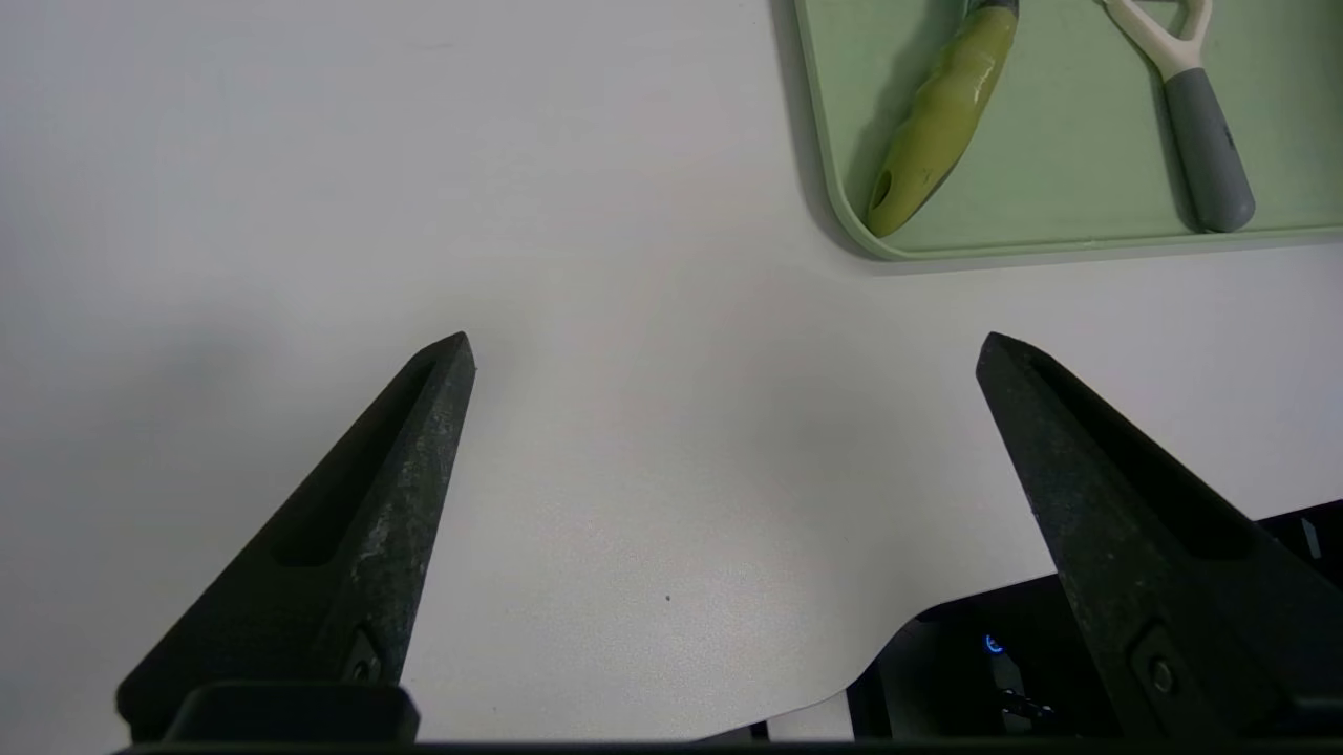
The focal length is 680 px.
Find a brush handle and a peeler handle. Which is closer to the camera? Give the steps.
Brush handle: at (935, 125), depth ~ 27.4 cm
Peeler handle: at (1206, 158), depth ~ 33.7 cm
Comparison: 27.4 < 33.7
Closer: brush handle
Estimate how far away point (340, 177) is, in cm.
23.2
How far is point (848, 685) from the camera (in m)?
0.26
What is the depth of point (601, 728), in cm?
23.3
